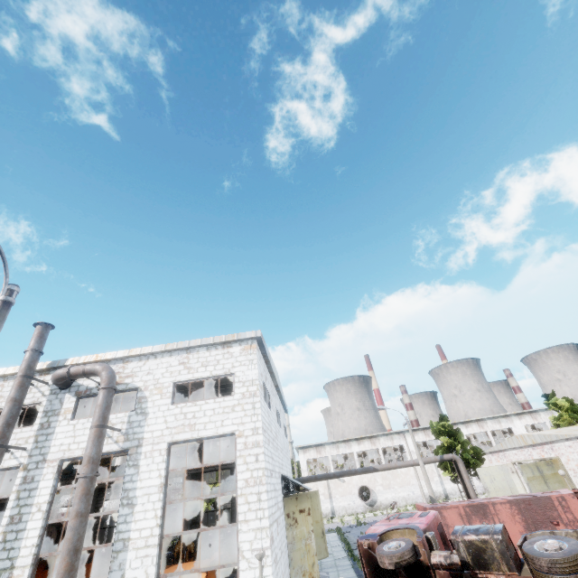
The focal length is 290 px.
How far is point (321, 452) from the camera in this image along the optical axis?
47094 mm

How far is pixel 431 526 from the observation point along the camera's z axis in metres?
10.4

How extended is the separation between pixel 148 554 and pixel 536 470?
2371cm

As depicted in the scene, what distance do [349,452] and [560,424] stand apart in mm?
27654

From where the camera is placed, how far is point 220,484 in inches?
1913

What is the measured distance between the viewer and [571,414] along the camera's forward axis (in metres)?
32.0

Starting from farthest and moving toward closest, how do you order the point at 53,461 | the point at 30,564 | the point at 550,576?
1. the point at 53,461
2. the point at 30,564
3. the point at 550,576

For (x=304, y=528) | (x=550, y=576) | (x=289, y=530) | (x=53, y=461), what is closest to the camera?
(x=550, y=576)

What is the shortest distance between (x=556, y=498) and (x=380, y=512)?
3907 cm

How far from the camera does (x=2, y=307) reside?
5754 millimetres

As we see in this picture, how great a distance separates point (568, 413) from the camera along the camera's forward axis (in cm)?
3278

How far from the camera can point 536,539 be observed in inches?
302

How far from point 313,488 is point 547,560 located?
1768 inches

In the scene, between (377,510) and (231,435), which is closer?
(231,435)

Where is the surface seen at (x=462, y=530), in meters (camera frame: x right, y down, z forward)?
(5.24, 7.29, 8.72)

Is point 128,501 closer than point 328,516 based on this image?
Yes

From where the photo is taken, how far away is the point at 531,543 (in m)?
7.57

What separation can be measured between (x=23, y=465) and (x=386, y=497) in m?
46.9

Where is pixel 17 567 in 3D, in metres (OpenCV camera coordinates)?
(-9.57, 9.83, 10.20)

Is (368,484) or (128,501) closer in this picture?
(128,501)

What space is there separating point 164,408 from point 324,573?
51.0ft

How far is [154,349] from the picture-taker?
14234mm

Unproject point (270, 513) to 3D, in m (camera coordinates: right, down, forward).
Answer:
(-0.71, 8.62, 11.10)
